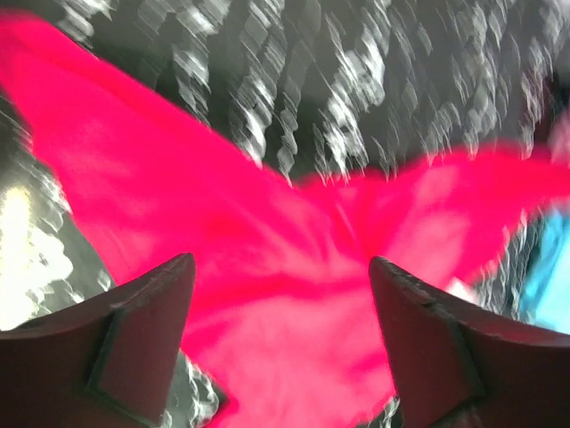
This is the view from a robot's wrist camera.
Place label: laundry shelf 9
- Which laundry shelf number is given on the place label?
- Shelf 9
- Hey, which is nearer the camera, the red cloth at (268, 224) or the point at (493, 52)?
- The red cloth at (268, 224).
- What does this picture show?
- It shows a robot gripper's view of a vivid red cloth lying on a dark, glossy surface.
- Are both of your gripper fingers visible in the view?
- Yes, both fingers are visible.
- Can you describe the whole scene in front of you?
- A bright pinkish-red cloth lies spread and slightly rumpled across a dark, shiny surface with wavy streaks of reflected light. Two dark gripper fingers reach in from the bottom corners, and part of something light blue shows at the right edge.
